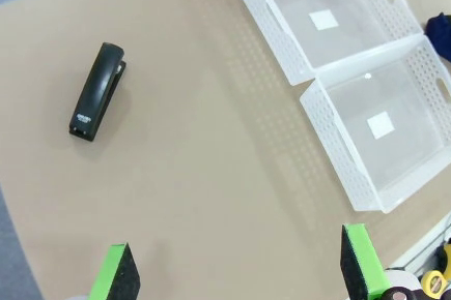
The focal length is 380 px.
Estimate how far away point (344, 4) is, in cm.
65.2
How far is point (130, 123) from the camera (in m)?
0.48
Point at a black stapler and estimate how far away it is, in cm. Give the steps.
Pixel: (109, 66)
Endpoints: (78, 136), (117, 47)
Size in the image = sqrt((117 - 78)**2 + (136 - 47)**2) = 97 px
True size ~ 11.9 cm
Distance = focal length * true size / size in the image = 380 * 11.9 / 97 = 46.6 cm
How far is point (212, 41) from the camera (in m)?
0.55
